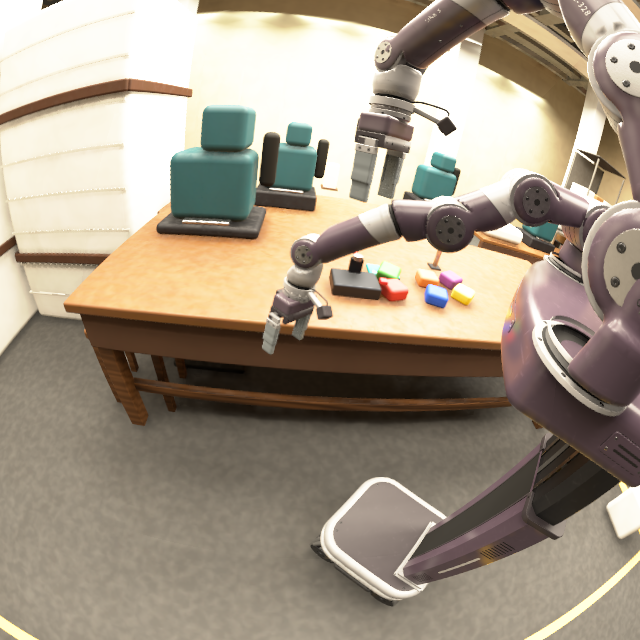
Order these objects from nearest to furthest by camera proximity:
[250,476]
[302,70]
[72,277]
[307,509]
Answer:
[307,509]
[250,476]
[72,277]
[302,70]

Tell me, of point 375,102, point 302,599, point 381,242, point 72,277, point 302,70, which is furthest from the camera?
point 302,70

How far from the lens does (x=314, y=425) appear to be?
1527mm

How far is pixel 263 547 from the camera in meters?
0.979

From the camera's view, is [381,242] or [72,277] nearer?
[381,242]

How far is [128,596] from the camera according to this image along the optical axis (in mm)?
652

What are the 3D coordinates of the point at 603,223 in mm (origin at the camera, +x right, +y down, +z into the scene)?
(214, -73, 150)

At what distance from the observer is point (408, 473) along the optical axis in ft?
4.448

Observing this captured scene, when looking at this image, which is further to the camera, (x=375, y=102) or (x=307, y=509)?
(x=307, y=509)

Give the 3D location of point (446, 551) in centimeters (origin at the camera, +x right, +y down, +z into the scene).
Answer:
(32.9, 60.2, 58.2)

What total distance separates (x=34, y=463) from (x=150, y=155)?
1.835 meters

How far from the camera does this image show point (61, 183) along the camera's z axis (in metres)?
1.176

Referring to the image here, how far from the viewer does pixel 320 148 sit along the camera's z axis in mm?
1915

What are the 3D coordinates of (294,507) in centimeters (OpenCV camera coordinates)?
(-11.1, 81.7, 115.1)

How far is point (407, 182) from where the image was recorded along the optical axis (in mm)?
4746

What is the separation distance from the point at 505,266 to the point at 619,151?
5.940 metres

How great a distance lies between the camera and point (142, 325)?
903 millimetres

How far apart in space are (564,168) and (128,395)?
7.693 metres

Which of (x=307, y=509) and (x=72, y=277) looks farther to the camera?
(x=72, y=277)

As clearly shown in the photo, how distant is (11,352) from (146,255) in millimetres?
1592

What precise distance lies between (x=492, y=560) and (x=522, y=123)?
6.411m

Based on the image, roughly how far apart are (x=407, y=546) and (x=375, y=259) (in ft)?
4.049

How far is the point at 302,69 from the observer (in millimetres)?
3526
